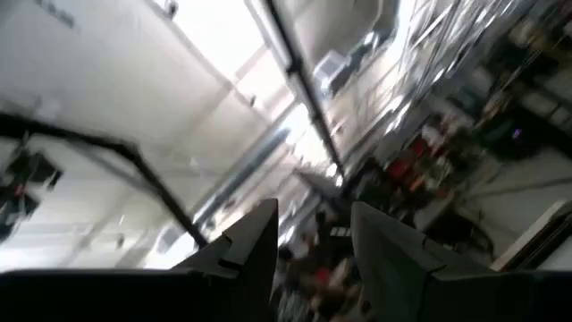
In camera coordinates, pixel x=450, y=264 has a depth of 5.9 centimeters.
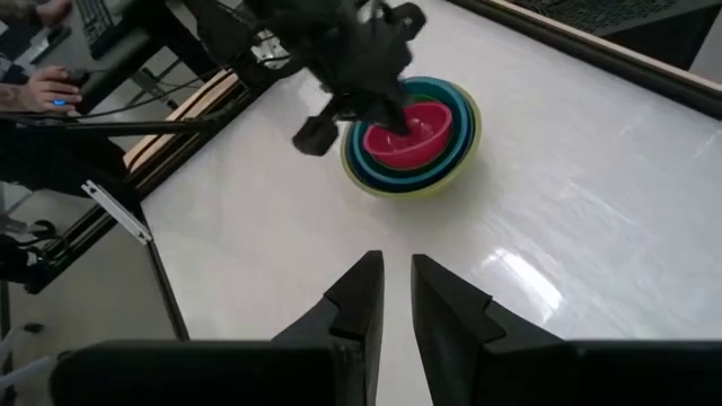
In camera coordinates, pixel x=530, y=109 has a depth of 54.2 centimeters.
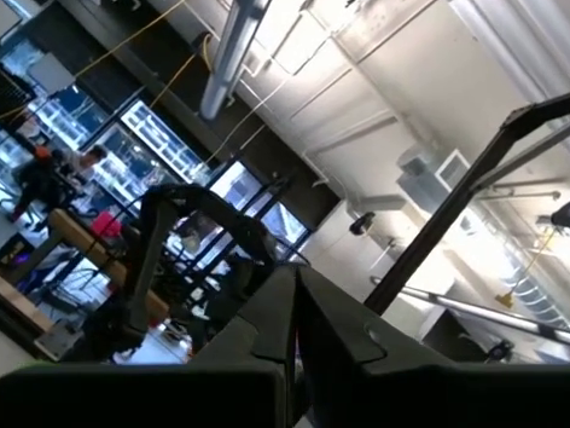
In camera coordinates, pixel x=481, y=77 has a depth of 212.8 centimeters.
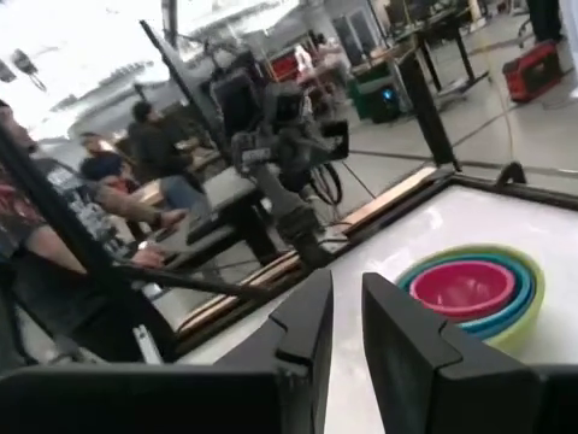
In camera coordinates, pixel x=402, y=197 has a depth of 99.4 centimeters.
